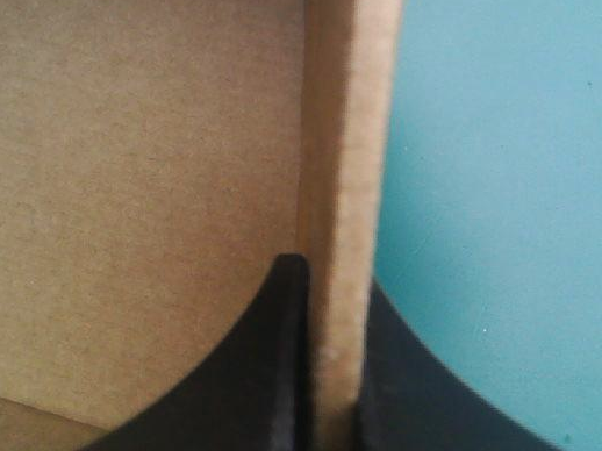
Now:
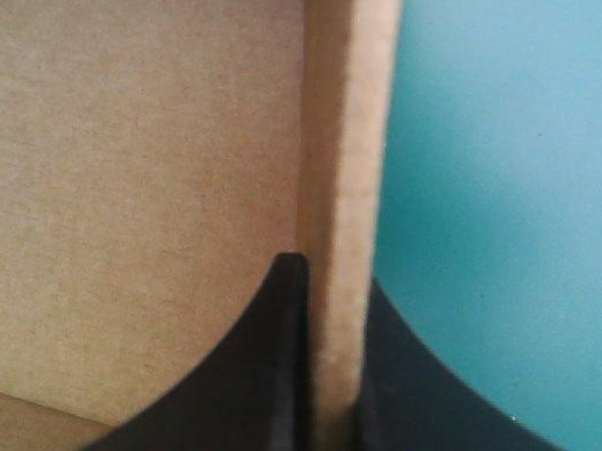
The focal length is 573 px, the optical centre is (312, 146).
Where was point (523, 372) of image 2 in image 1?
[494, 300]
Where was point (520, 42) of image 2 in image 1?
[493, 94]
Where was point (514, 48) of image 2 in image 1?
[490, 97]
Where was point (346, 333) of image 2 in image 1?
moved
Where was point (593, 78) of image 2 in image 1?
[536, 117]
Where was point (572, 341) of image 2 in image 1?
[525, 279]
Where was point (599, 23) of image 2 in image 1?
[539, 86]
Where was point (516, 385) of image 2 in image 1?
[490, 308]
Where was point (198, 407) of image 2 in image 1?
on the gripper
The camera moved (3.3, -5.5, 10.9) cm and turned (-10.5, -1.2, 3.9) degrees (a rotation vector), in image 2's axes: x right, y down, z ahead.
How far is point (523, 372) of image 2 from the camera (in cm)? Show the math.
Match in image 1: (494, 300)
Lens distortion: small
Corrected for the turn = (494, 300) rotated by (10.5, 1.2, -3.9) degrees = (508, 180)
Disparity in y = 180 - 372 = -192 px
Pixels from centre = 180 - 146 = 34 px
Depth = (focal length * move down - pixels from centre * move ahead) / disparity = (573 * (-5.5) - 34 * 10.9) / (-192) = (-3151.5 - 370.6) / (-192) = -3522.1 / (-192) = 18.3 cm
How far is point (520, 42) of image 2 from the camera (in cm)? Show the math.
Match in image 1: (493, 94)
Lens distortion: small
Corrected for the turn = (493, 94) rotated by (10.5, 1.2, -3.9) degrees = (505, -29)
Disparity in y = -29 - 42 = -71 px
Pixels from centre = -29 - 146 = -175 px
Depth = (focal length * move down - pixels from centre * move ahead) / disparity = (573 * (-5.5) - (-175) * 10.9) / (-71) = (-3151.5 - (-1907.5)) / (-71) = -1244 / (-71) = 17.5 cm
